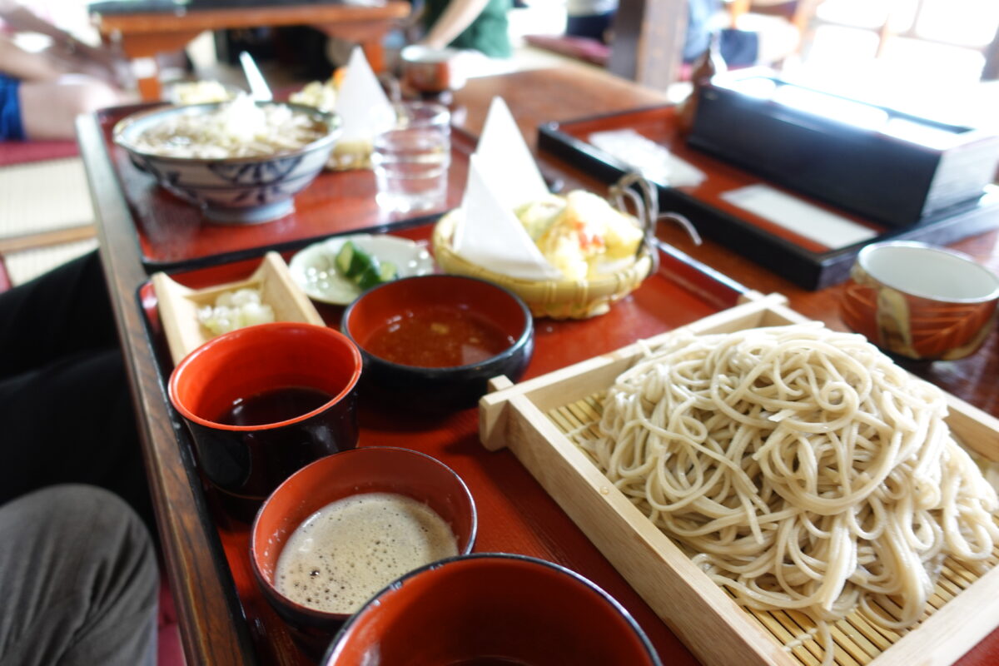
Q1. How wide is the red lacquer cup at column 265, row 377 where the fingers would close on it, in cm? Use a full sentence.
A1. A gripper closing on the red lacquer cup at column 265, row 377 needs an opening of about 7.8 cm.

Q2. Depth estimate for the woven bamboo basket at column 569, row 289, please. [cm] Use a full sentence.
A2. Relative to the camera, the woven bamboo basket at column 569, row 289 sits at a depth of 51.4 cm.

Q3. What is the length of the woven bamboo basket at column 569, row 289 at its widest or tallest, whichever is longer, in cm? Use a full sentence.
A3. Measured end to end, the woven bamboo basket at column 569, row 289 is approximately 17.1 cm.

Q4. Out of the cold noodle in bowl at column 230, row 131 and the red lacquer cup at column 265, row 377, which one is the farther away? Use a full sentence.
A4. Looking at the cold noodle in bowl at column 230, row 131 and the red lacquer cup at column 265, row 377, the one further back is the cold noodle in bowl.

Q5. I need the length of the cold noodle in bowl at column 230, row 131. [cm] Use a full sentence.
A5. The longest side of the cold noodle in bowl at column 230, row 131 is approximately 15.8 cm.

